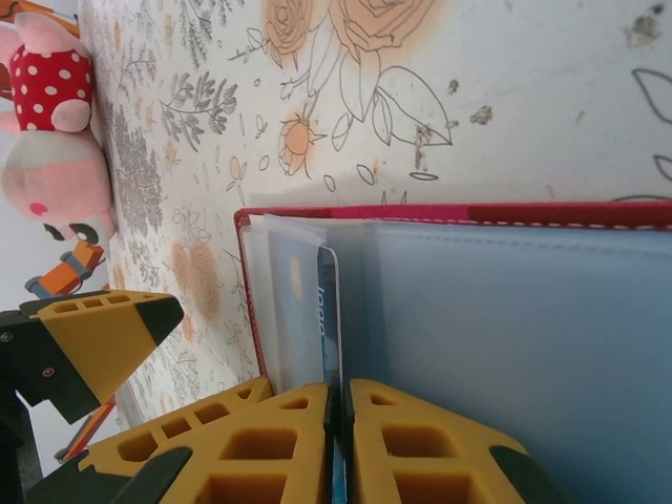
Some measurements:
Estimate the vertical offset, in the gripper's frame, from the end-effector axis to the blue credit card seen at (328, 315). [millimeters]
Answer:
15 mm up
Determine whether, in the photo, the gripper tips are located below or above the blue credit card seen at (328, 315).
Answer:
below
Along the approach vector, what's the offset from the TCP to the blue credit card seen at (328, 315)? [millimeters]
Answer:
approx. 13 mm
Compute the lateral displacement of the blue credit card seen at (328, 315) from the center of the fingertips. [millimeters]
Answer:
3 mm left
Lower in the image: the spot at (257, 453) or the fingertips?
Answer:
the spot at (257, 453)
